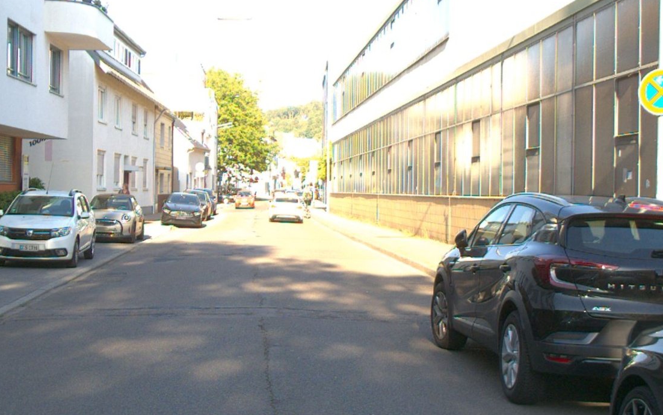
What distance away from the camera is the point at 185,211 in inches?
1639

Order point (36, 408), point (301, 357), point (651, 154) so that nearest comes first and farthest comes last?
point (36, 408) → point (301, 357) → point (651, 154)

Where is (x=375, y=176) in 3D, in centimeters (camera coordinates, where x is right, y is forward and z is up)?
(203, 4495, 135)

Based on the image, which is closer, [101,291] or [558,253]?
[558,253]

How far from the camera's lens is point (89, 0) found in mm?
32078

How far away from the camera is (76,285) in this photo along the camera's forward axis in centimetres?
1642

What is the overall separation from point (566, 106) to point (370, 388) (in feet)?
38.6

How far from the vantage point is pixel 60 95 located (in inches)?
1314

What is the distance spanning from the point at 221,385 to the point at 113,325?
3892 millimetres

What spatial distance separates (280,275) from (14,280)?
15.8ft

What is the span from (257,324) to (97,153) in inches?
1203

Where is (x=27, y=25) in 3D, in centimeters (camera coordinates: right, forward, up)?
(-927, 2904, 528)

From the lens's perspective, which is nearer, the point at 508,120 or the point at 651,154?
the point at 651,154

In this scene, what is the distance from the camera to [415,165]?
34.8 metres

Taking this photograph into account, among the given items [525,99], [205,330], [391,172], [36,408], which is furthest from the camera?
[391,172]

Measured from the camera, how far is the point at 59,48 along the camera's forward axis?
33.1m

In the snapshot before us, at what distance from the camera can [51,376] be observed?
322 inches

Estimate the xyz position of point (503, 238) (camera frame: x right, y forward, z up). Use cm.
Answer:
(152, 876, -26)

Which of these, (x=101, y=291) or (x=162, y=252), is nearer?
(x=101, y=291)

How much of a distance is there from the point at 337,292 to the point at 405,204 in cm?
2081

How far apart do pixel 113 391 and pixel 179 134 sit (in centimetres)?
6752

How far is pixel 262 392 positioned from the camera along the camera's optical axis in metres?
7.41

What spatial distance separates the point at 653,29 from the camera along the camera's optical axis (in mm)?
14575
